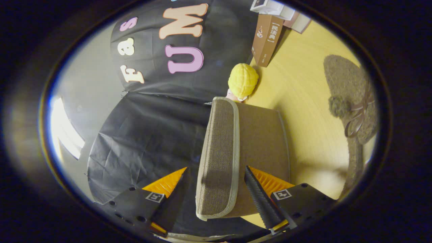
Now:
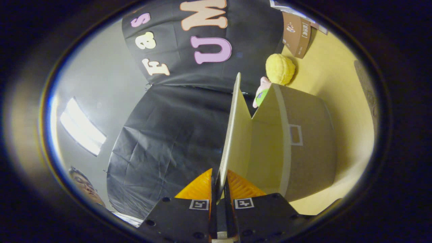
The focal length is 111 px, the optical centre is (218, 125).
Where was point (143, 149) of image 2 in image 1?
[116, 156]
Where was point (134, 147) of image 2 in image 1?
[108, 154]
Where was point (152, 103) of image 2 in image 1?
[126, 111]
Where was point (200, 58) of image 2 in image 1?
[173, 67]
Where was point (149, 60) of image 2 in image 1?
[126, 67]
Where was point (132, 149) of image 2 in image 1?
[106, 155]
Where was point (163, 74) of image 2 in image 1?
[138, 82]
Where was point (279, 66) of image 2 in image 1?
[240, 77]
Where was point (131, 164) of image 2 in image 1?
[106, 170]
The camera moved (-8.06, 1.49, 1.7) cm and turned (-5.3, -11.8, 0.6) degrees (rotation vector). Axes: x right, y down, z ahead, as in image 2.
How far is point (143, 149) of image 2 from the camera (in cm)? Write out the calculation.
Same point in image 1: (116, 156)
Lens distortion: too large to triangulate
Estimated depth ≈ 81.3 cm
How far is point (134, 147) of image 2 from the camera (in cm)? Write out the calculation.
Same point in image 1: (108, 154)
Lens distortion: too large to triangulate
Estimated depth ≈ 82.2 cm
